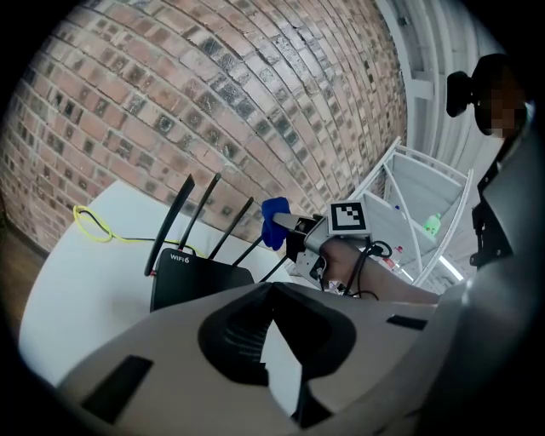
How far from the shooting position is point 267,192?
0.52 m

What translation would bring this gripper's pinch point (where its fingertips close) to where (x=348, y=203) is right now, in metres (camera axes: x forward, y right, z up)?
(0.087, 0.122, 0.072)

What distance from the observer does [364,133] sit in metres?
0.57

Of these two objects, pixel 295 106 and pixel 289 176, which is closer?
pixel 295 106

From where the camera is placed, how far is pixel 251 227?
596 mm

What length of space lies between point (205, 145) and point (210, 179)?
4.37 inches

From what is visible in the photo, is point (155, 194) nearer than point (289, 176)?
Yes

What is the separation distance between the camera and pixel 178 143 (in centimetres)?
29.3

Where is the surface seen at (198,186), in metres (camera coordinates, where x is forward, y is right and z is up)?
(0.390, -0.243, 0.097)

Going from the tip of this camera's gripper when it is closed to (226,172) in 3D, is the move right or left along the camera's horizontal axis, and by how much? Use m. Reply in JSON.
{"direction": "left", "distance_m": 0.159}

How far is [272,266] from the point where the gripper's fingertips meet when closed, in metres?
0.56

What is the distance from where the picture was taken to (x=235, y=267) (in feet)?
1.13

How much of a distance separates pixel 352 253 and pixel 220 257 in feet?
1.27

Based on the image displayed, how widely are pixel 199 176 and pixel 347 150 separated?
2.303 ft

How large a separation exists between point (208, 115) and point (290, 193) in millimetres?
440

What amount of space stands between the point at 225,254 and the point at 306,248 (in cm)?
33.9

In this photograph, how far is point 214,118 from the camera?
0.984 ft

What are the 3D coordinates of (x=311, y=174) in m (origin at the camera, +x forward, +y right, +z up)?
(0.571, 0.186, 0.188)

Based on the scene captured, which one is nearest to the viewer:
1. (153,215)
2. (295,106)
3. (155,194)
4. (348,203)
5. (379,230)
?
(348,203)

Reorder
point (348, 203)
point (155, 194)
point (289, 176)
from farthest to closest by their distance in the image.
point (289, 176) → point (155, 194) → point (348, 203)

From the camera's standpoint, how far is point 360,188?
73.7cm

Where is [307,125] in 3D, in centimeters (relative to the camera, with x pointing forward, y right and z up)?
(42.7, 14.1, 34.7)

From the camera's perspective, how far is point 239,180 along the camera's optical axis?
446 millimetres

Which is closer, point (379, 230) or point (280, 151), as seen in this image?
point (280, 151)

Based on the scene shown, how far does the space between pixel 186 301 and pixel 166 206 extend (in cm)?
33.6

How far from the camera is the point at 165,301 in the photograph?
0.474 feet

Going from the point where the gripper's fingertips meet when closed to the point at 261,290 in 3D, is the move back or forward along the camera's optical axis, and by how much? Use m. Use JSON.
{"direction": "back", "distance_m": 0.022}
